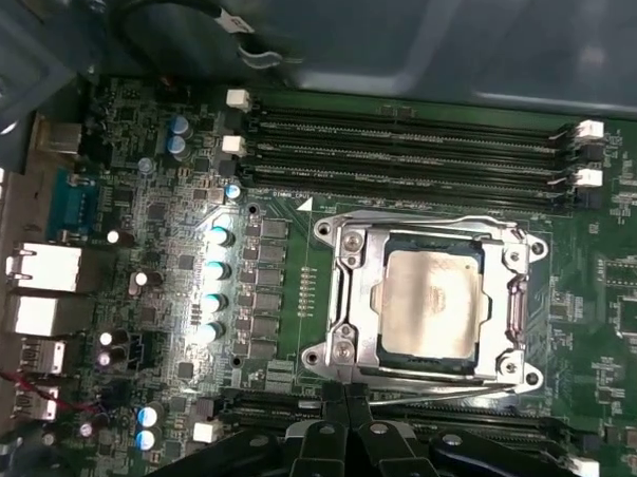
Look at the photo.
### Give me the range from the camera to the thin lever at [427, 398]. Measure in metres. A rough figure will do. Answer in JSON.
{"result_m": 0.18}

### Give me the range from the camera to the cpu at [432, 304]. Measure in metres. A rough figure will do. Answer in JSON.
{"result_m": 0.17}

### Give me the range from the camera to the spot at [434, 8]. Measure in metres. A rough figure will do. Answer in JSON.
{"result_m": 0.13}

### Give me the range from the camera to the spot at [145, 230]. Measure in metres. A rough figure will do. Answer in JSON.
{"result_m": 0.18}

